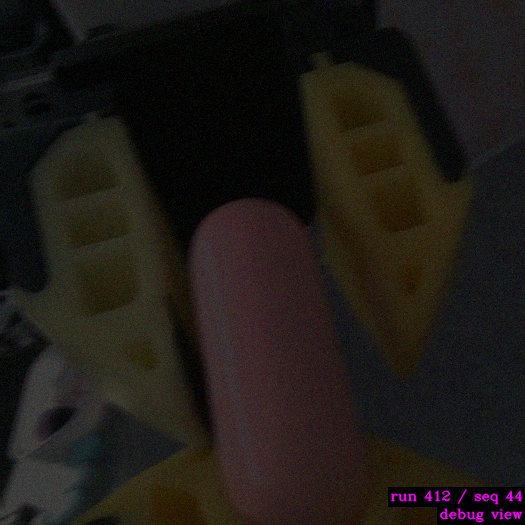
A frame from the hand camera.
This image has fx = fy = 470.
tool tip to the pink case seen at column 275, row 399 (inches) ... 1.5
